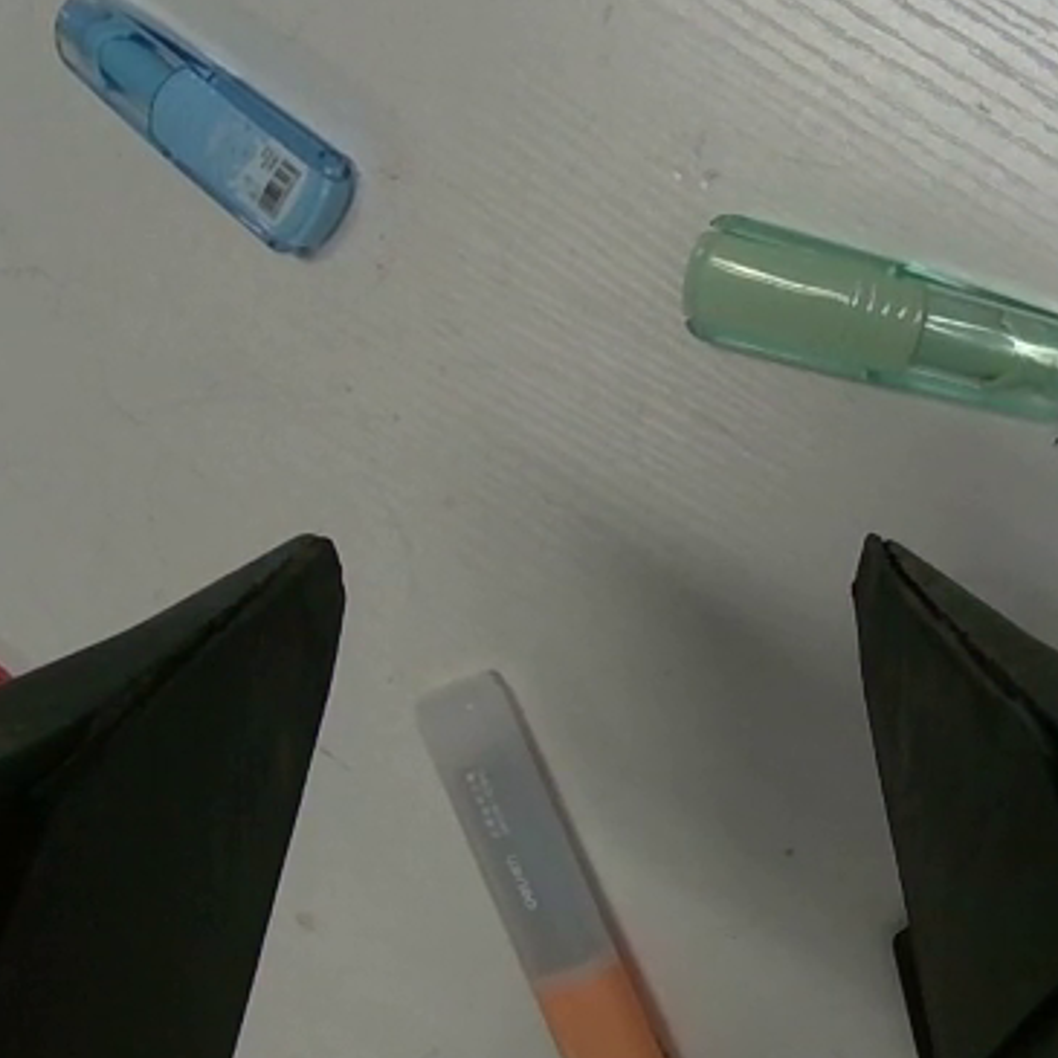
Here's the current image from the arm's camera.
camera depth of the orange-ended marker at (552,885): 27.4 centimeters.
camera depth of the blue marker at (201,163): 26.4 centimeters.
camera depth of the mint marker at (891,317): 22.7 centimeters.
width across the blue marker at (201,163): 2.4 centimeters.
